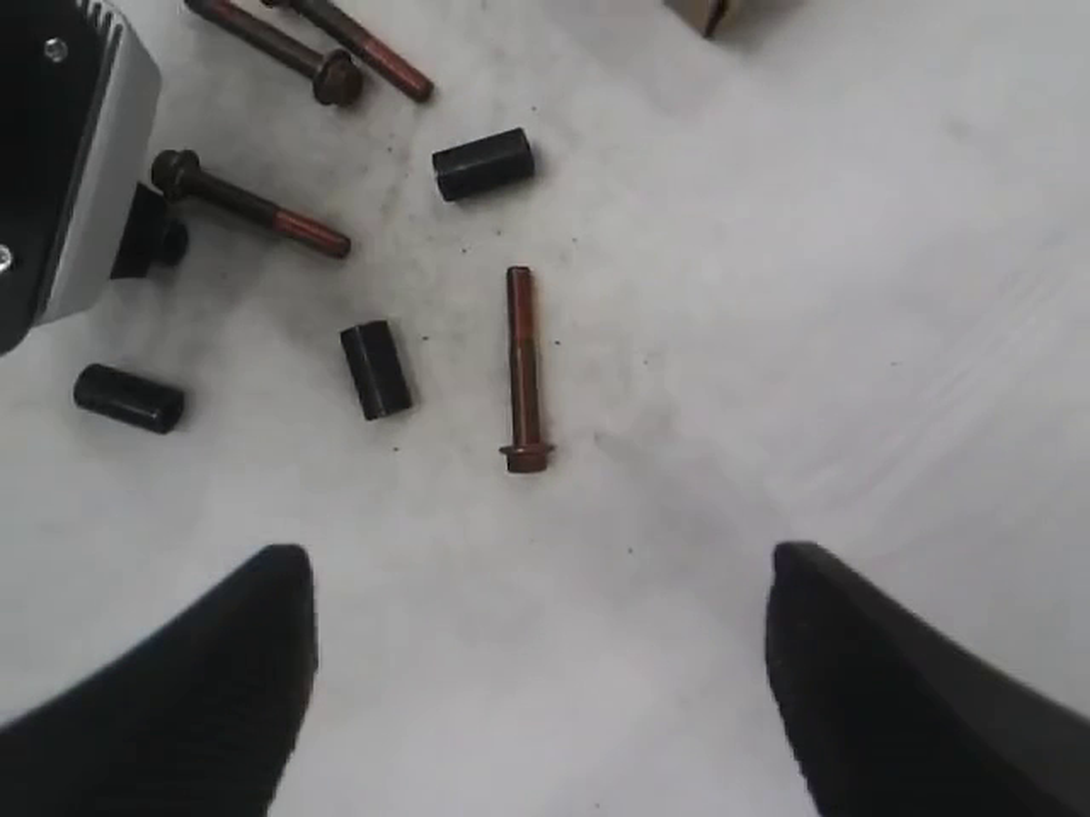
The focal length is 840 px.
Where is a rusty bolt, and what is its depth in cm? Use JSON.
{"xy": [528, 455], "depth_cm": 29.6}
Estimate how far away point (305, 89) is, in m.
0.310
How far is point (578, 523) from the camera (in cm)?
30.7
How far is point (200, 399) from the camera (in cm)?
31.8
